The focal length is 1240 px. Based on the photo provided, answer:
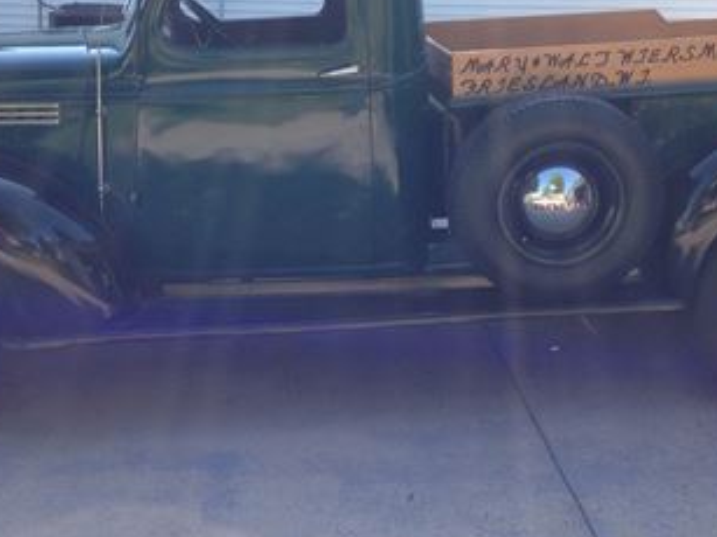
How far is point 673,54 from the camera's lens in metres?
4.69

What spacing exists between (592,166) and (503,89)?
18.6 inches

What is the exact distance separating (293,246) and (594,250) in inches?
45.8

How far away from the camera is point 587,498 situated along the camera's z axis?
4137 mm

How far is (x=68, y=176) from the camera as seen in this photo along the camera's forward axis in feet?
15.6

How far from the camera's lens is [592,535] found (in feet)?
12.8

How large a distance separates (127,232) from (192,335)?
549 mm

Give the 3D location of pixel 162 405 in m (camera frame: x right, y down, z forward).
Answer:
(-0.78, 0.54, 4.97)

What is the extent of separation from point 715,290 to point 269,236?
1.72 metres

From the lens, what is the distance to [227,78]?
4.66 meters

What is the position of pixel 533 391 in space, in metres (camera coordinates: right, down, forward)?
(0.72, 0.50, 5.09)

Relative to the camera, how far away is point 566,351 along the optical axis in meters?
5.54

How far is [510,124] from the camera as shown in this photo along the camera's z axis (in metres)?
4.46

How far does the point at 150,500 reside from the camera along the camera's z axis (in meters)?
4.15

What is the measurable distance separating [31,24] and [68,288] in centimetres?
957

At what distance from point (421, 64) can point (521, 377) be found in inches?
55.3

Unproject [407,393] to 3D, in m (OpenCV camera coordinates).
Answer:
(0.20, 0.51, 5.08)

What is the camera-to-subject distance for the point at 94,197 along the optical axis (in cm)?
474
